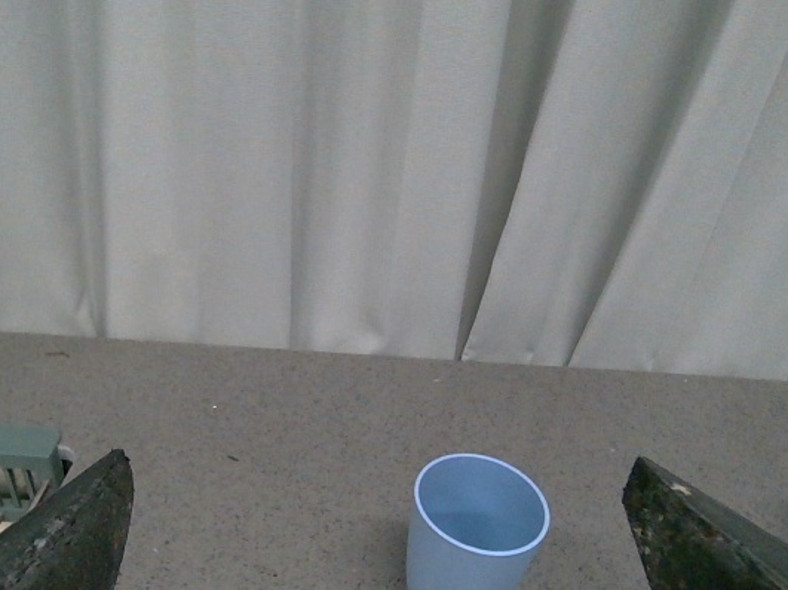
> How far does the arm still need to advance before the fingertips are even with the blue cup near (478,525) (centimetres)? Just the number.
21.0
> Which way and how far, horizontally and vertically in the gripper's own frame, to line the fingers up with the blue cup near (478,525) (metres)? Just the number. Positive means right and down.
(0.097, 0.226)
